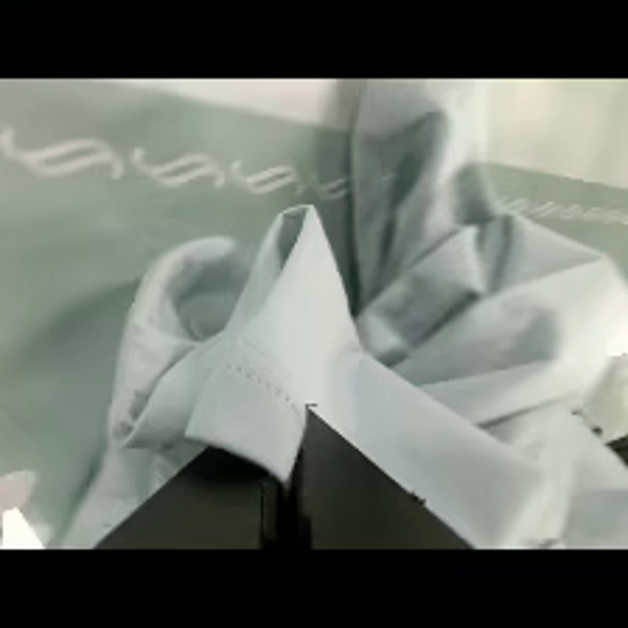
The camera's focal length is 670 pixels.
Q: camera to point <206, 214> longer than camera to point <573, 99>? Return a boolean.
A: false
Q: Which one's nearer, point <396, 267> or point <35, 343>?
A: Closer: point <35, 343>
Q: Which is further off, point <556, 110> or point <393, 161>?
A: The more distant is point <556, 110>.
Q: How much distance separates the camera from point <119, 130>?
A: Estimated at 17.9cm.
